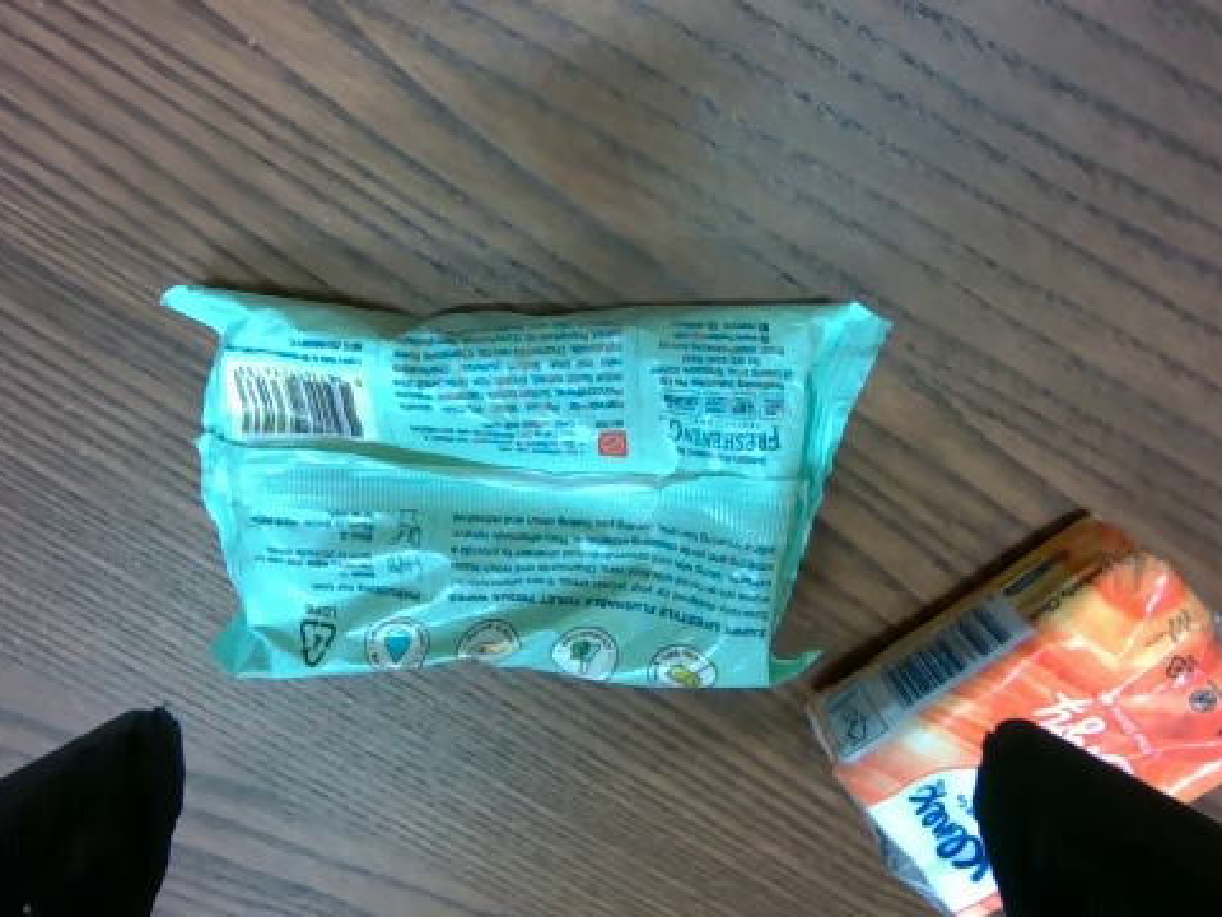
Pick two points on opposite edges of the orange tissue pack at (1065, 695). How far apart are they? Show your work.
True span ~ 7.7 cm
Opposite edges: (861, 811), (1213, 612)
Span in the image = sqrt((1213 - 861)**2 + (811 - 612)**2) = 404 px
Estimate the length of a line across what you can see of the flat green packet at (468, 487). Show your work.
True span ~ 11.8 cm
Opposite edges: (202, 480), (820, 497)
Span in the image = sqrt((820 - 202)**2 + (497 - 480)**2) = 618 px
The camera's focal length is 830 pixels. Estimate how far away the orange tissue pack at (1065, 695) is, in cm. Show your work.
Depth = focal length * true span / span in the image = 830 * 7.7 / 404 = 15.8 cm
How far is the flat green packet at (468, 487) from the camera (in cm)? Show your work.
Depth = focal length * true span / span in the image = 830 * 11.8 / 618 = 15.8 cm
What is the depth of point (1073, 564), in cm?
16.2
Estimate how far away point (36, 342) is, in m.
0.169
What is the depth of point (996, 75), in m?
0.149
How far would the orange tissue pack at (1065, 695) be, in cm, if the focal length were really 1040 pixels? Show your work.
Depth = focal length * true span / span in the image = 1040 * 7.7 / 404 = 19.8 cm
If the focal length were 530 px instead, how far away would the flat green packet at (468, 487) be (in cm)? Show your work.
Depth = focal length * true span / span in the image = 530 * 11.8 / 618 = 10.1 cm
